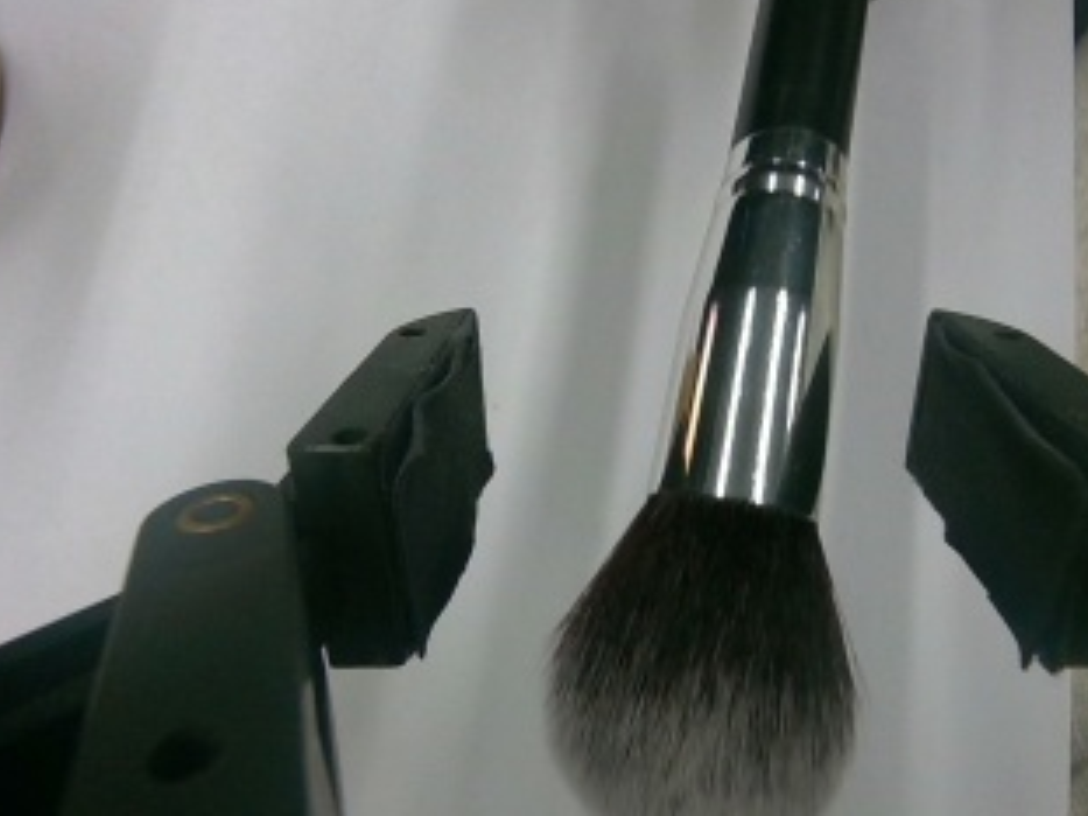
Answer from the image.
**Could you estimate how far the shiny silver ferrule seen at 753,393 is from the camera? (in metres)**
Looks like 0.090 m.

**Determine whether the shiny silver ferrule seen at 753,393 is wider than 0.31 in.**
yes

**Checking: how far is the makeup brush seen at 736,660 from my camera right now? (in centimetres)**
It's about 7.8 cm away.

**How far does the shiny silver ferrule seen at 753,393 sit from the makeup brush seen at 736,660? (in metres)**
roughly 0.030 m

